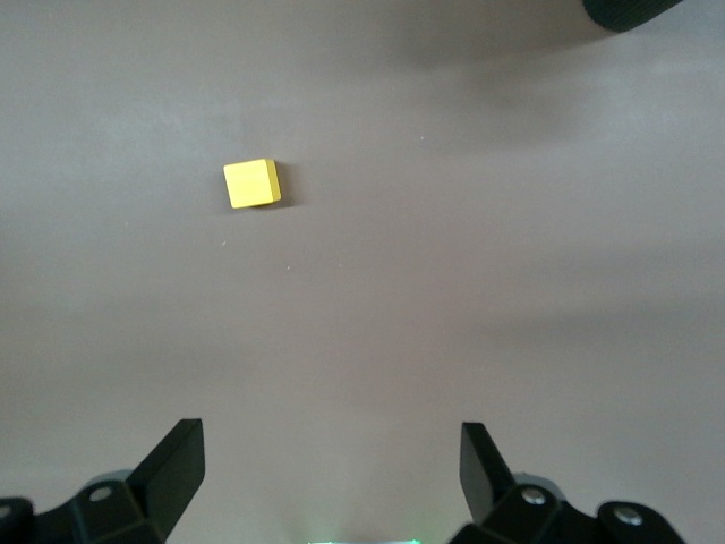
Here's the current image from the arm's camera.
* **relative depth the surface at (x=35, y=204) wrt the surface at (x=675, y=17):** 8.6 cm.
* **distance camera to the surface at (x=477, y=47):** 50.4 cm.
* **distance between the surface at (x=35, y=204) and the surface at (x=675, y=17):** 81.2 cm.
